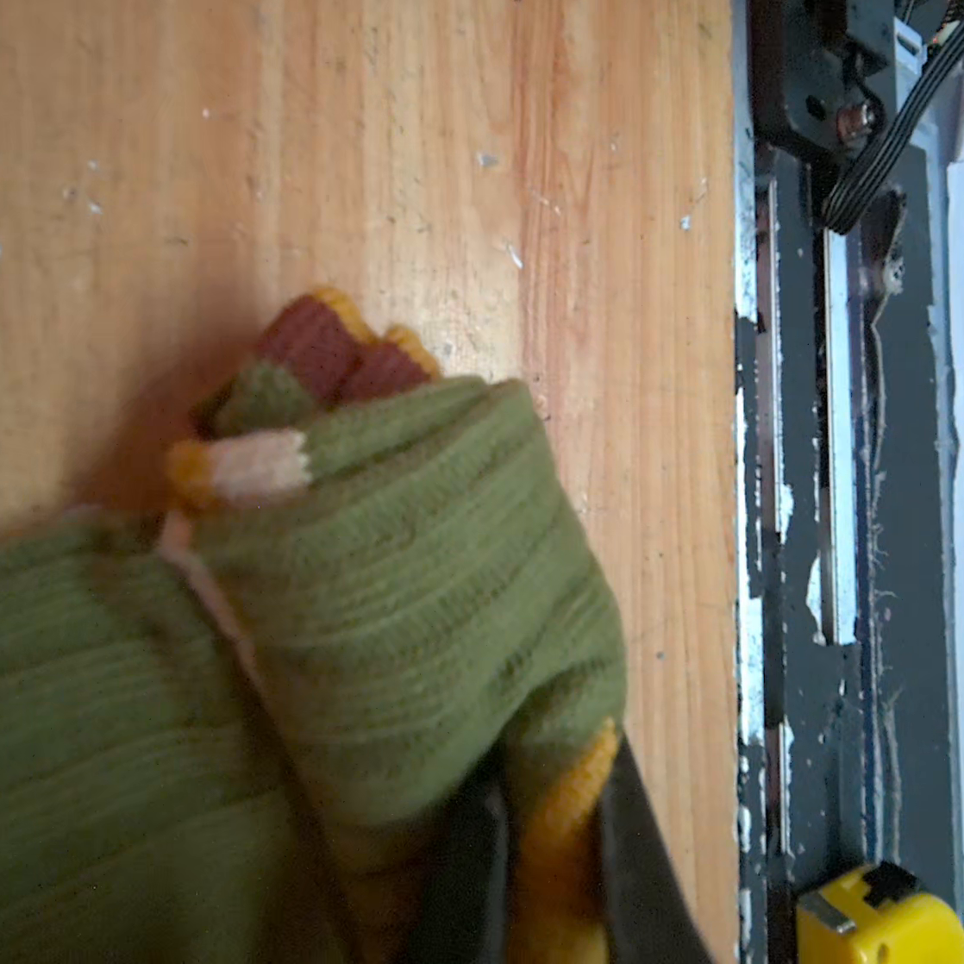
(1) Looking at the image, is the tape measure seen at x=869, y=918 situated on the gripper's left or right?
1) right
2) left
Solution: 1
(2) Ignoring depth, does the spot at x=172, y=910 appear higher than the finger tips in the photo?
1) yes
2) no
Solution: 2
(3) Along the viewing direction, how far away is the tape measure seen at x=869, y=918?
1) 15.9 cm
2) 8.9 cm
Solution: 1
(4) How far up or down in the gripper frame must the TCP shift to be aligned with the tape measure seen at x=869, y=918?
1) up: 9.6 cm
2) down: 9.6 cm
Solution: 2
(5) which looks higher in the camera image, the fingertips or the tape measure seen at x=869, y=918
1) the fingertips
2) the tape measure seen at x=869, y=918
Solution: 1
